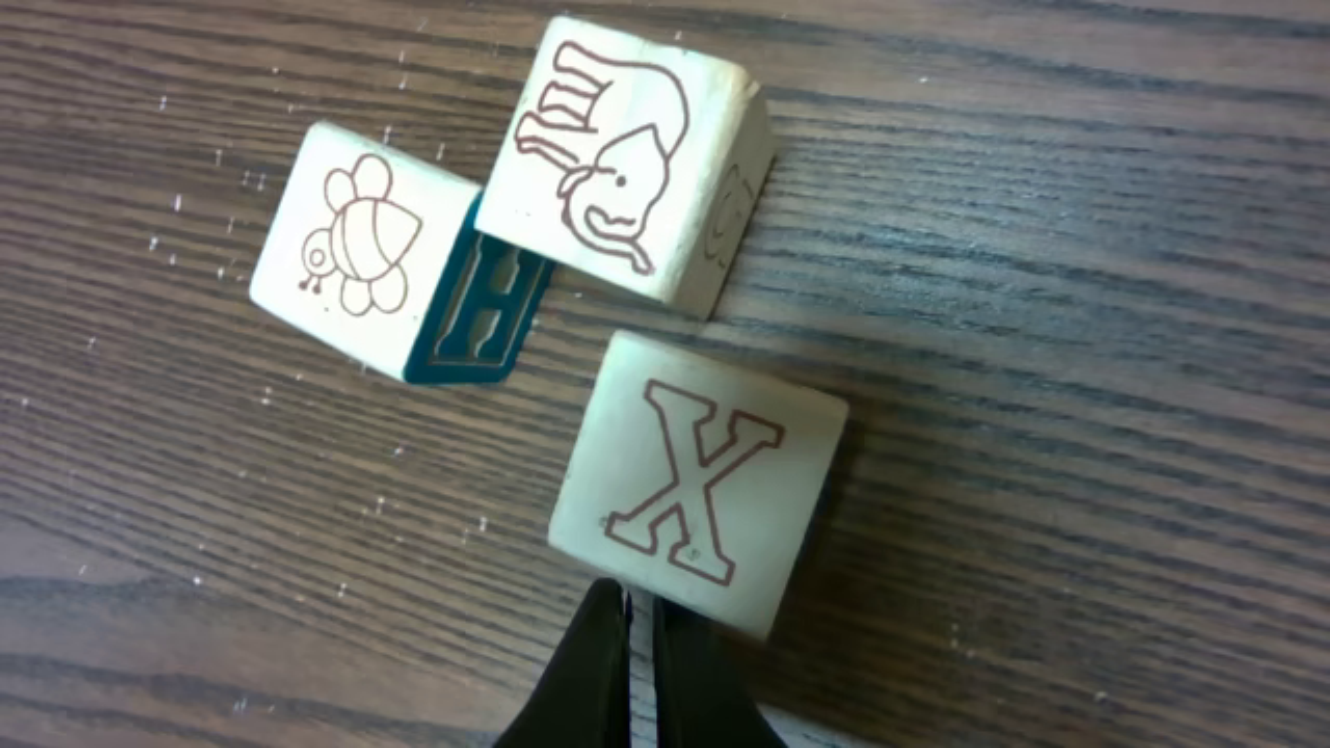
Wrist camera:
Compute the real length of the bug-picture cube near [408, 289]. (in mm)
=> 41 mm
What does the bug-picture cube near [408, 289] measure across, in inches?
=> 1.1 in
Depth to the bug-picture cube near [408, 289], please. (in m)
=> 0.093 m
